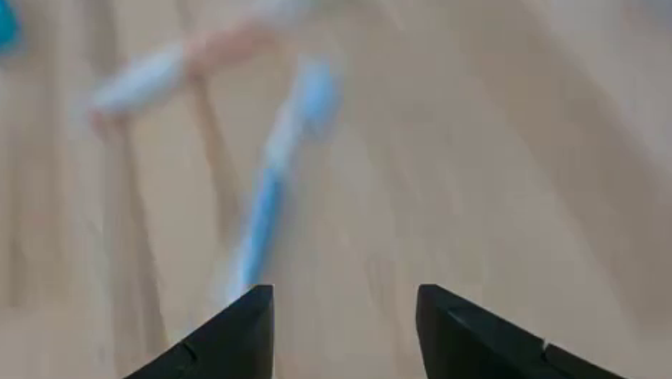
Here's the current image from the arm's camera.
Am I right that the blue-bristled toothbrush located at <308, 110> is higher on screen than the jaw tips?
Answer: Yes
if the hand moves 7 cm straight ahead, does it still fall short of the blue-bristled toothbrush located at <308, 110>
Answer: Yes
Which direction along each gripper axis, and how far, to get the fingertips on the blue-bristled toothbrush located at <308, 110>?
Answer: Left 0.6 cm, up 2.4 cm and forward 15.8 cm
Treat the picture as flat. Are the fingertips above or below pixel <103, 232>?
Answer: Below
